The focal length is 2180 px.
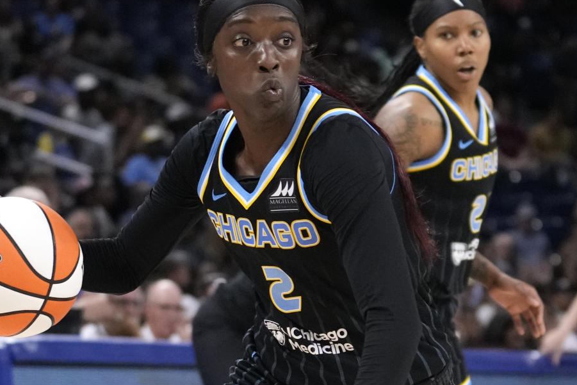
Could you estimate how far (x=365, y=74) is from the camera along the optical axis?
25389 millimetres

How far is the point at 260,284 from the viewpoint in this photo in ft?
18.5

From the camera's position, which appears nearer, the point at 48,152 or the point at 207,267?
the point at 207,267

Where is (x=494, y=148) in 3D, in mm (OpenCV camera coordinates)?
(764, -164, 8083)

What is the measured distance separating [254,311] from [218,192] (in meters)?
2.55

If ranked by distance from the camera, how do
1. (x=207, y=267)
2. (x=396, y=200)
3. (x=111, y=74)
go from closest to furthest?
(x=396, y=200), (x=207, y=267), (x=111, y=74)

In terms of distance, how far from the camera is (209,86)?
2709cm

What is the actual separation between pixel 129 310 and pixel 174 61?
560 inches

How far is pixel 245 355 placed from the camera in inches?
241

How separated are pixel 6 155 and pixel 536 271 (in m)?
4.86

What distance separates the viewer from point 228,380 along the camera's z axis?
781 cm

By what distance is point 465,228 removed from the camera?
7.80 metres

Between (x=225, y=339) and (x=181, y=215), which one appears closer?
(x=181, y=215)

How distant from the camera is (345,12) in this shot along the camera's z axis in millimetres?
29478

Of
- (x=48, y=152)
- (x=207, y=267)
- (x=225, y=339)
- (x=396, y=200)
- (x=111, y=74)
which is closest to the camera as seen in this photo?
(x=396, y=200)

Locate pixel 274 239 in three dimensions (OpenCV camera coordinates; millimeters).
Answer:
(-34, 115, 5282)

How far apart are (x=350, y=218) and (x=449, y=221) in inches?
116

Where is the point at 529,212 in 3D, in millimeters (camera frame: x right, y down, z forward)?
(2498, 212, 22573)

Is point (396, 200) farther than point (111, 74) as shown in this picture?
No

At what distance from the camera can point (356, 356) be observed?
5422mm

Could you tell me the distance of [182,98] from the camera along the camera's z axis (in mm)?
24779

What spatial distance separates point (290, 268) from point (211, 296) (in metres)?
3.15

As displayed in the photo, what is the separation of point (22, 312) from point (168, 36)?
867 inches
